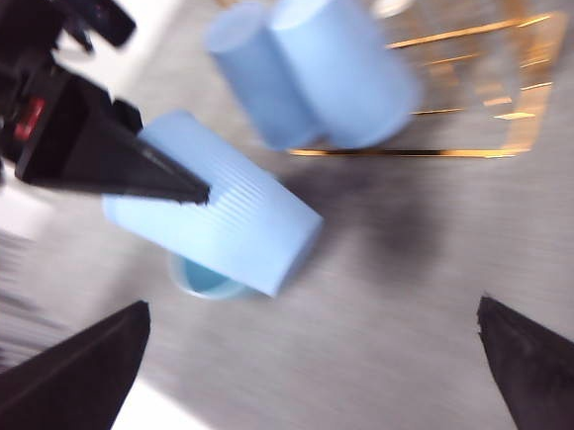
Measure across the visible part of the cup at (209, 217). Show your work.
Physical span ≈ 6.5 cm
Edge pixels: (187, 258), (244, 156)
Span in the image = √((244 − 187)² + (258 − 156)²) = 117 px
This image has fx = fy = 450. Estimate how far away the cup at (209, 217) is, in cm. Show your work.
Distance = focal length × physical span / span in the image = 450 × 6.5 / 117 = 25.0 cm
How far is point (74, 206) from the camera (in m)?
0.732
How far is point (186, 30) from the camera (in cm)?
79.4
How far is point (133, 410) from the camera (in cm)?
42.5
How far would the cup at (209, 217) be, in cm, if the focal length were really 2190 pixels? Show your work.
Distance = focal length × physical span / span in the image = 2190 × 6.5 / 117 = 121.7 cm
